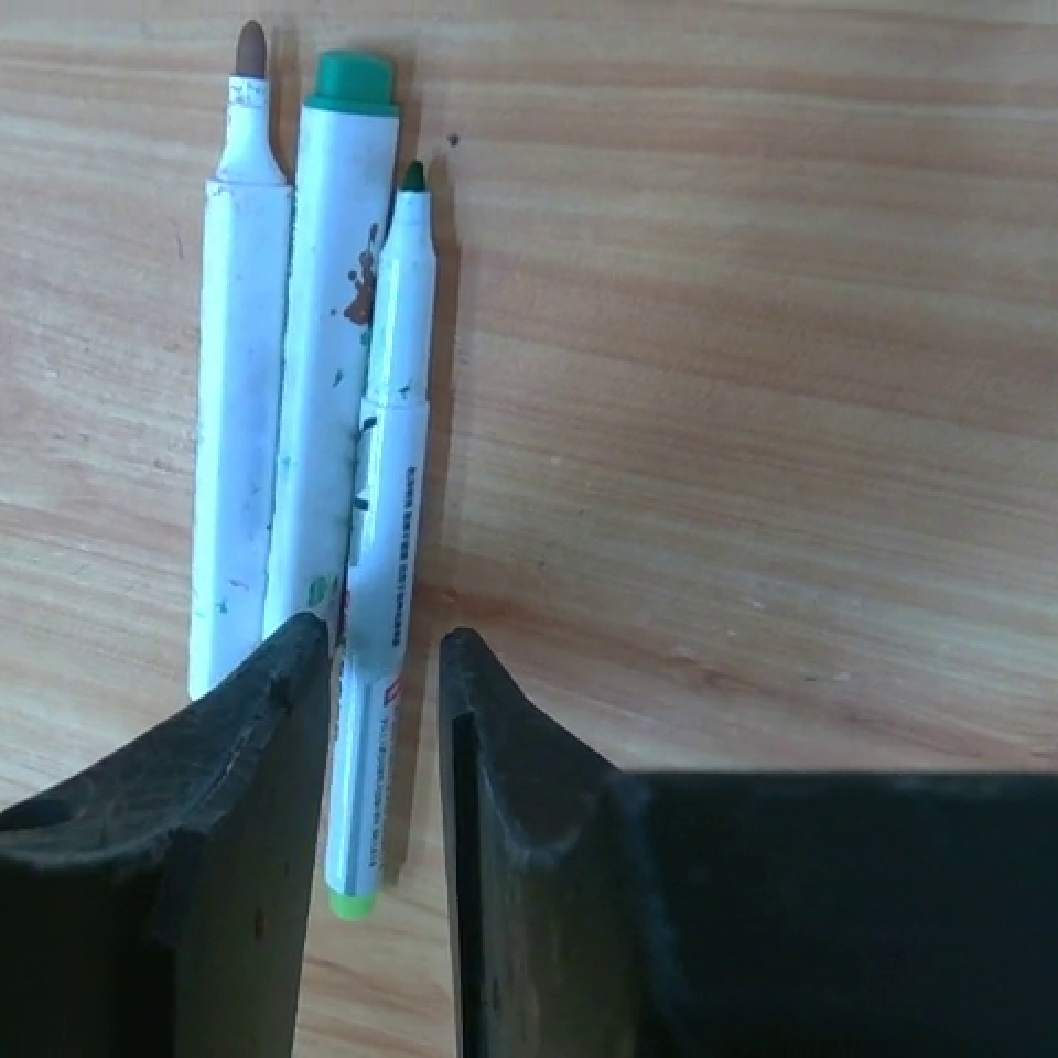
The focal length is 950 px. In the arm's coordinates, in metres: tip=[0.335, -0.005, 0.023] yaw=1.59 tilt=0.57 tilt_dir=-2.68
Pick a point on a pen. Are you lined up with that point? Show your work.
Pen: at (391, 446)
Spot straight below the gripper: (383, 633)
Gap right in the image ≈ 0.003 m
Gap up in the image ≈ 0.031 m
Image right, in the arm's axes = (cos(yaw), sin(yaw)) = (cos(1.59), sin(1.59)) = (-0.019, 1.000)
Image up, in the arm's axes = (-sin(yaw), cos(yaw)) = (-1.000, -0.019)
Move = gap right × image right + gap up × image up = 0.003 × (-0.019, 1.000) + 0.031 × (-1.000, -0.019) = (-0.031, 0.002) m
New position = tip + move = (0.335, -0.005) + (-0.031, 0.002) = (0.304, -0.003) m
Length of the move = √((-0.031)² + 0.002²) = 0.031 m
Lined up (within 0.02 m)? 0.031 ≥ 0.02, so no
